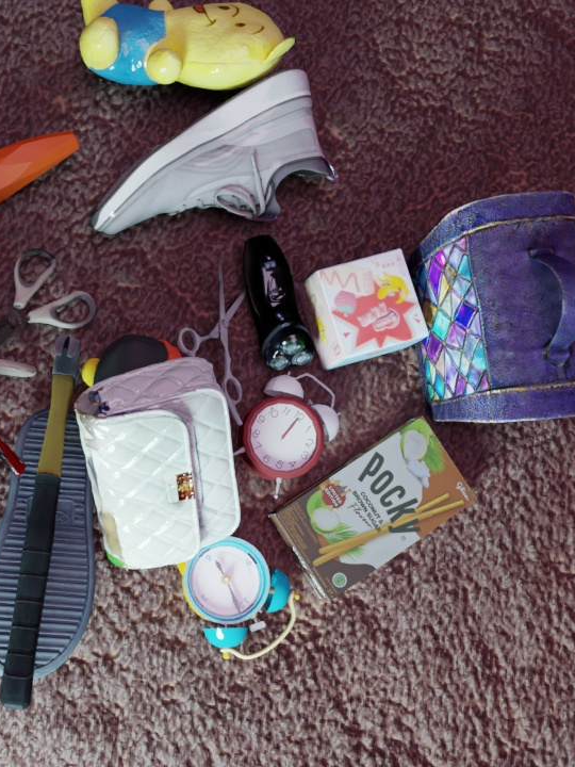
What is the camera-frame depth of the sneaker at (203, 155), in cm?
99.5
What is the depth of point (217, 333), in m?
0.971
